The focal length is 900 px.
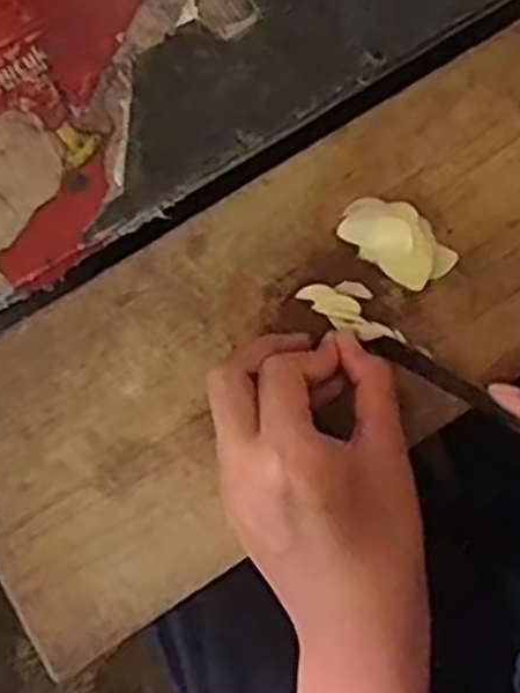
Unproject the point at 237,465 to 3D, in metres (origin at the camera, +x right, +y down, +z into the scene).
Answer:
(-0.008, 0.047, 0.371)

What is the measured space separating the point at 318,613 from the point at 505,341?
0.15m

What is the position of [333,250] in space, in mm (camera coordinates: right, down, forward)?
(36, -47, 434)

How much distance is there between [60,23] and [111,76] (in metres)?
0.04

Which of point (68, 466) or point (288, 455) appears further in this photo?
point (68, 466)

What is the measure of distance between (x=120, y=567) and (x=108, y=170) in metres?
0.18

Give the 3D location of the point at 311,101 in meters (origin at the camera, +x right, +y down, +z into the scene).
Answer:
(0.025, -0.121, 0.437)

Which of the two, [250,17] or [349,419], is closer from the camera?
[349,419]

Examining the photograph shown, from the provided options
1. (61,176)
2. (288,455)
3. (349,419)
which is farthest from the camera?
(61,176)

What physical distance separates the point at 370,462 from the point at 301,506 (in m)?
0.04

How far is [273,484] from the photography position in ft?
1.19

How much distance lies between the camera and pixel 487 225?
42.8 centimetres

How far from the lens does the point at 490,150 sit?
1.414 feet

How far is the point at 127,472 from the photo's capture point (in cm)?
42.9

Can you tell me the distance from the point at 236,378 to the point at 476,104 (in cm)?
18.5

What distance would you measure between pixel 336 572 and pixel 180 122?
22.4cm

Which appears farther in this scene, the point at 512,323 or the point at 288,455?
the point at 512,323

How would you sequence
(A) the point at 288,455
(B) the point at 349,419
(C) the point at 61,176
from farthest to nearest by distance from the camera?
(C) the point at 61,176 > (B) the point at 349,419 > (A) the point at 288,455

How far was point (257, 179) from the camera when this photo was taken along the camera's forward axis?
1.445ft

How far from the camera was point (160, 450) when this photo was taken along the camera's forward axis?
0.43 meters

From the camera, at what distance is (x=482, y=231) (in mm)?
428

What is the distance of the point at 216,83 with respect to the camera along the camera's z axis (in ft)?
1.45

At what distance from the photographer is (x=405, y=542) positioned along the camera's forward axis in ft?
1.26
